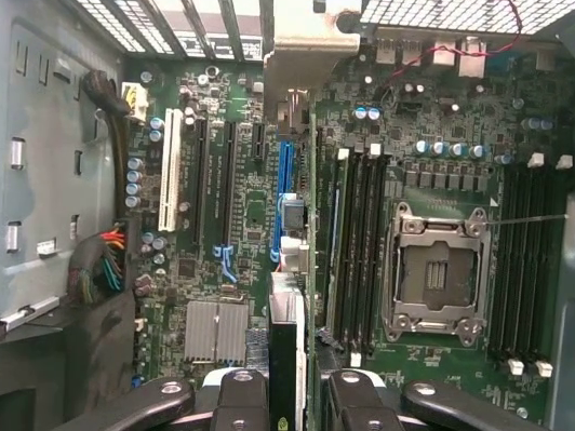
**Question:** Distance of the board located at (249,212) from the lens? No need to be exact.
**Answer:** 31 cm

**Question:** Distance of the point at (465,352) from the lens? No need to be exact.
**Answer:** 32 cm

**Question:** Distance of the back wall located at (173,12) from the lens? No need to be exact.
**Answer:** 22 cm

**Question:** Distance of the point at (183,238) from the lens? No need to be exact.
**Answer:** 31 cm

**Question:** Distance of the gpu located at (286,428) from the lens? No need to be exact.
**Answer:** 12 cm

**Question:** Distance of the point at (526,225) from the lens? No need to be exact.
**Answer:** 32 cm

**Question:** Say the depth of the point at (15,11). No need to be exact.
**Answer:** 18 cm

**Question:** Depth to the point at (124,73), please. No need to be exact.
**Answer:** 30 cm

